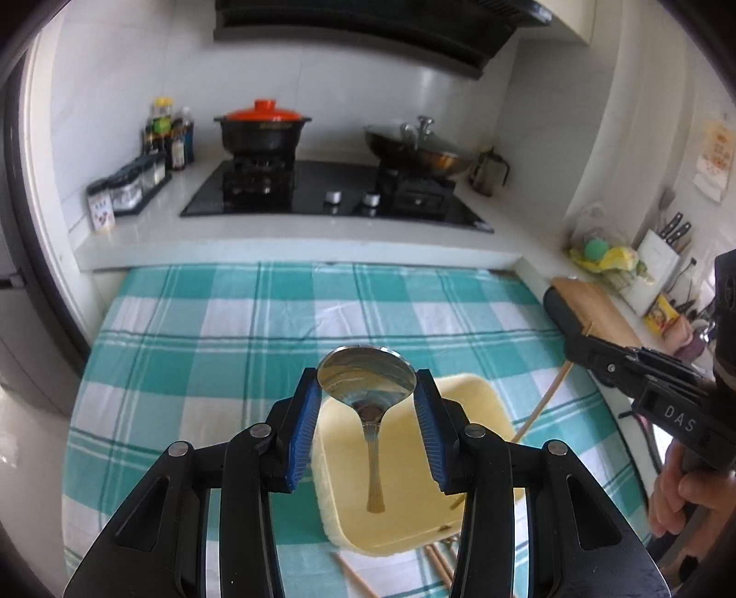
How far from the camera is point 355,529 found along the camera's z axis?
0.217m

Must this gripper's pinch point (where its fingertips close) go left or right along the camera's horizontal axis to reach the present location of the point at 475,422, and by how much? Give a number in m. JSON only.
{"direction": "right", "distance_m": 0.102}

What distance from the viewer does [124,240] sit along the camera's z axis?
0.392m

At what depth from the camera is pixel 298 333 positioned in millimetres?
400

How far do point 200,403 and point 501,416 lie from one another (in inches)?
12.88

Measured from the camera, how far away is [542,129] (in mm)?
693

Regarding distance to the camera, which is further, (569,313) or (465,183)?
(465,183)

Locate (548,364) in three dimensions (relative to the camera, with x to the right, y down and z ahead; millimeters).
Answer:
(342, 112, 443)

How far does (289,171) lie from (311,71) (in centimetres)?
44.1

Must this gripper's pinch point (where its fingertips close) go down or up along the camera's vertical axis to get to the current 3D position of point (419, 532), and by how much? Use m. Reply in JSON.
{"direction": "down", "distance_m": 0.201}

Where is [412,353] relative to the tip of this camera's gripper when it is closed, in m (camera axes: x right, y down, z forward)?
(0.070, 0.038, 0.282)

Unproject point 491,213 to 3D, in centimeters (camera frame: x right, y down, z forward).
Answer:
(40.4, -29.3, 81.6)

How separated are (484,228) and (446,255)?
0.197 meters

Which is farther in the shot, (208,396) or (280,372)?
(280,372)

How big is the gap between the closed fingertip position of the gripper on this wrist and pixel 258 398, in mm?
237

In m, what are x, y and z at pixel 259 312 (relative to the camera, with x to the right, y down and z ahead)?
(-0.161, 0.012, 0.413)

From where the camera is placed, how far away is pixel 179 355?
325mm

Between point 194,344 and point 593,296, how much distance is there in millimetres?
819

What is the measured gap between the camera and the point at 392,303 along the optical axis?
19.11 inches

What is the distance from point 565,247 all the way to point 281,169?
0.877 meters

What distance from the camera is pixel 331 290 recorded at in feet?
1.568

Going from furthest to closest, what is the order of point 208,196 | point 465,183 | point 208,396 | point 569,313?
point 465,183
point 208,196
point 569,313
point 208,396

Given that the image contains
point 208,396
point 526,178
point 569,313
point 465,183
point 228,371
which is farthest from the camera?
point 465,183

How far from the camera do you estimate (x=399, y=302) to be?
49.1 centimetres

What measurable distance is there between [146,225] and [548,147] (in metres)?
1.141

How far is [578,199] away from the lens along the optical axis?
25.26 inches

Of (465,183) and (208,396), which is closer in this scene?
(208,396)
